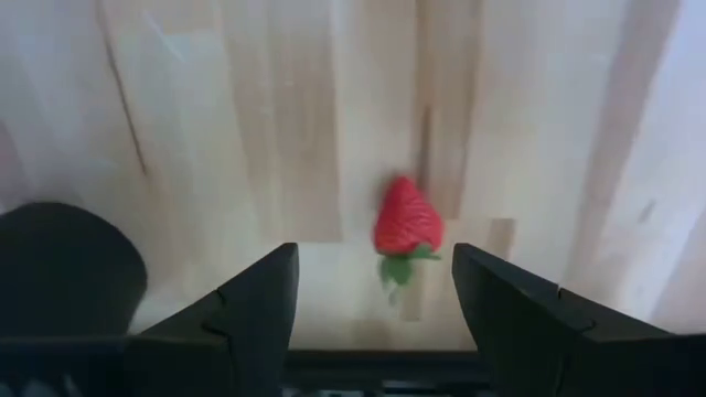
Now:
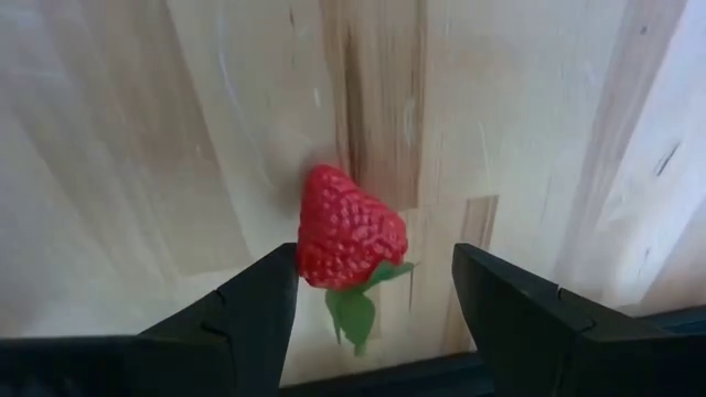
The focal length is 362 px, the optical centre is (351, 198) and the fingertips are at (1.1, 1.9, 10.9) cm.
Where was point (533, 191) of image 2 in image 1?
[541, 220]
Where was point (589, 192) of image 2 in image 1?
[585, 227]
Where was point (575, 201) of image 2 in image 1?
[574, 233]
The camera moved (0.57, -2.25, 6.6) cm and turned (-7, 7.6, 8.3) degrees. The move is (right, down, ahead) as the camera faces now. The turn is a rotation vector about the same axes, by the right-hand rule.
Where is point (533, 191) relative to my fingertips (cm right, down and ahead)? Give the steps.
Same point in image 1: (541, 220)
Lens distortion: small
With the camera's turn undone = (541, 220) rotated by (7, -7.6, -8.3) degrees = (482, 153)
Disparity in x = 482 - 533 = -51 px
Pixels from centre = 482 - 351 = 131 px
Depth = (focal length · move right - pixels from centre · move ahead) / disparity = (362 · 0.57 - 131 · 6.6) / (-51) = (206.34 - 864.6) / (-51) = -658.26 / (-51) = 12.9 cm
Right of the camera = (x - centre x) · depth / focal length = (533 - 351) · 12.9 / 362 = 6.5 cm
Down from the camera = (y - centre y) · depth / focal length = (191 - 198) · 12.9 / 362 = -0.2 cm
Offset = (right, down, depth) - fingertips = (6.5, -0.2, 12.9) - (1.1, 1.9, 10.9) = (5.4, -2.1, 2.0) cm
Between the fingers? no
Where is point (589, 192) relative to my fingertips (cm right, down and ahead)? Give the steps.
Same point in image 1: (585, 227)
Lens distortion: small
With the camera's turn undone = (585, 227) rotated by (7, -7.6, -8.3) degrees = (521, 154)
Disparity in x = 521 - 589 = -68 px
Pixels from centre = 521 - 351 = 170 px
Depth = (focal length · move right - pixels from centre · move ahead) / disparity = (362 · 0.57 - 170 · 6.6) / (-68) = (206.34 - 1122) / (-68) = -915.66 / (-68) = 13.5 cm
Right of the camera ≈ 9.1 cm
Down from the camera ≈ -0.2 cm
Offset = (right, down, depth) - fingertips = (9.1, -0.2, 13.5) - (1.1, 1.9, 10.9) = (8.0, -2.1, 2.6) cm
Between the fingers? no
